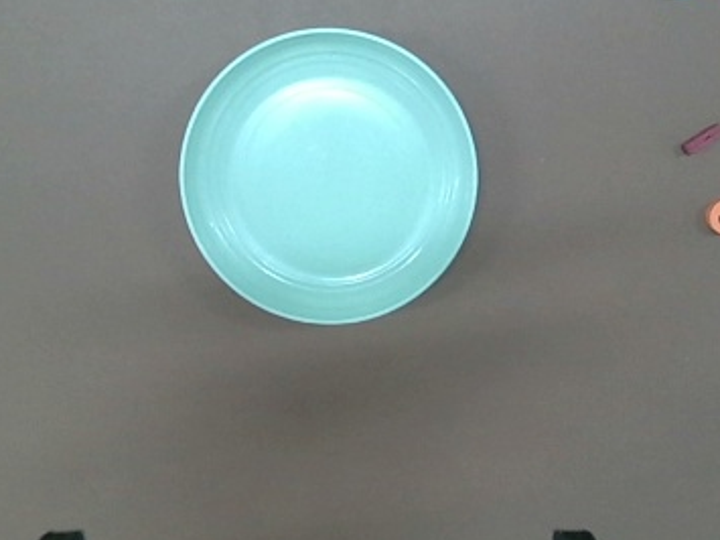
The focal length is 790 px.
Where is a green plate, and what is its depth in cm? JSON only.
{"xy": [327, 159], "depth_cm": 53.8}
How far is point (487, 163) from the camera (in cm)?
54.8
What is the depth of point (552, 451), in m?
0.590
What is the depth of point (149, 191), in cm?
54.5
